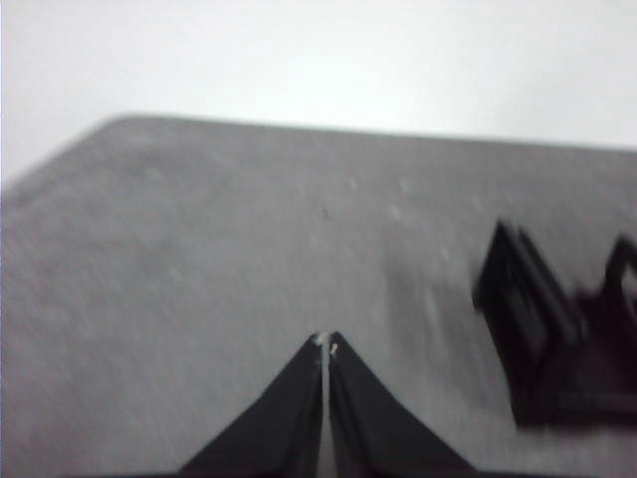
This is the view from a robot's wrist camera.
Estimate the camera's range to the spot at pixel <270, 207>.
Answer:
49.0 cm.
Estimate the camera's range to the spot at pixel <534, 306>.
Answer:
26.5 cm.
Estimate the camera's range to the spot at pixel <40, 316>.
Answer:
33.4 cm.
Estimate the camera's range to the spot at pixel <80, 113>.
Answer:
72.0 cm.
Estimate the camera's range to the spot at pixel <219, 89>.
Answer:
69.0 cm.
